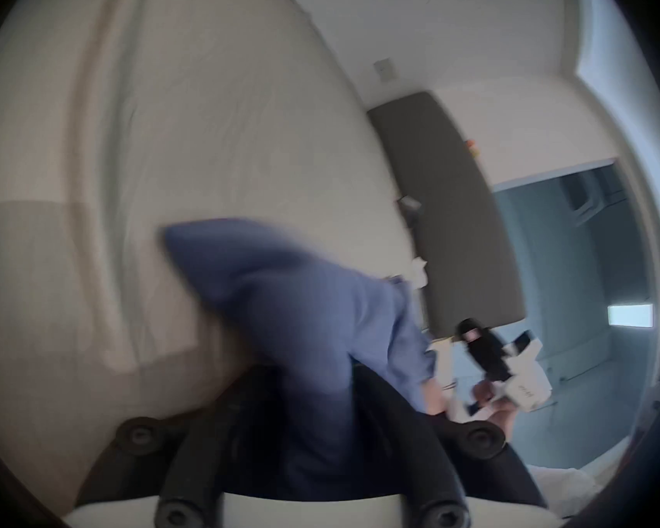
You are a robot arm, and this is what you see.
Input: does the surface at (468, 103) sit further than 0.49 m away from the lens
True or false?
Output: true
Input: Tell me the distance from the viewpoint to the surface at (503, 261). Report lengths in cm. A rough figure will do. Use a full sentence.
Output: The estimated depth of the surface at (503, 261) from the camera is 80 cm.
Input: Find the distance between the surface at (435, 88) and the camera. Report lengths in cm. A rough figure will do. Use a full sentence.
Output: In this image, the depth of the surface at (435, 88) is roughly 109 cm.
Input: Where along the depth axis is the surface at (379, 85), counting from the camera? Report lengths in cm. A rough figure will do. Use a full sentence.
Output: The estimated depth of the surface at (379, 85) from the camera is 110 cm.
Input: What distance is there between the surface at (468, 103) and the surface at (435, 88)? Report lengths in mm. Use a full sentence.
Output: The actual distance between the surface at (468, 103) and the surface at (435, 88) is close to 259 mm.
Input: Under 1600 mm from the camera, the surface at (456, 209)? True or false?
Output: true
